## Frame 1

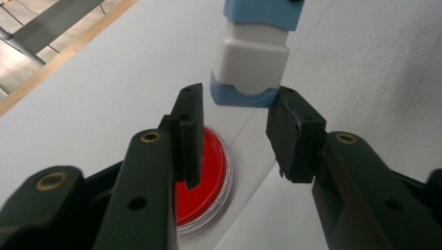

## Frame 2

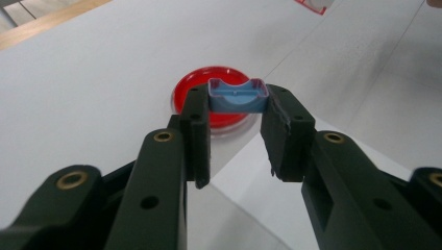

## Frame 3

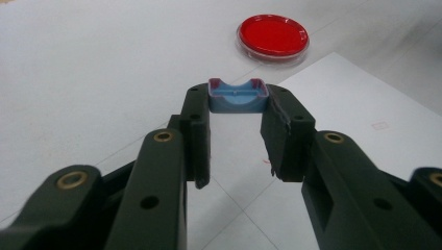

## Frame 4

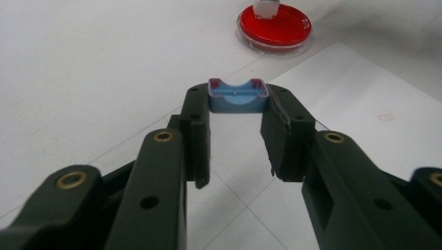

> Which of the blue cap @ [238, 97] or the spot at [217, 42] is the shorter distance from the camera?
blue cap @ [238, 97]
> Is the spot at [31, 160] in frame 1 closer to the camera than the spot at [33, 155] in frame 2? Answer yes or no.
No
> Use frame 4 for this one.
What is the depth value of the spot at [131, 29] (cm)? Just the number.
24.0
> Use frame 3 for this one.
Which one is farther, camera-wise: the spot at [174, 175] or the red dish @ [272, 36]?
red dish @ [272, 36]
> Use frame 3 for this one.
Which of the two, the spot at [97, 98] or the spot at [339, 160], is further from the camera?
spot at [97, 98]
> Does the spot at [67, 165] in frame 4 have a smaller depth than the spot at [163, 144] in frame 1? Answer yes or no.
No
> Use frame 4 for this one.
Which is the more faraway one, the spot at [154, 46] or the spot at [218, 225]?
spot at [154, 46]
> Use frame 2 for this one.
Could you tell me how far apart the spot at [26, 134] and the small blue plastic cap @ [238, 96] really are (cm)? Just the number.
20.6
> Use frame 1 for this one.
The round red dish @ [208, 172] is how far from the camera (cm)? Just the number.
14.7
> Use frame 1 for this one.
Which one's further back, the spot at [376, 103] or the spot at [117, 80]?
spot at [117, 80]
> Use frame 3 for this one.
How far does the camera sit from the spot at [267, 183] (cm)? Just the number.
15.6
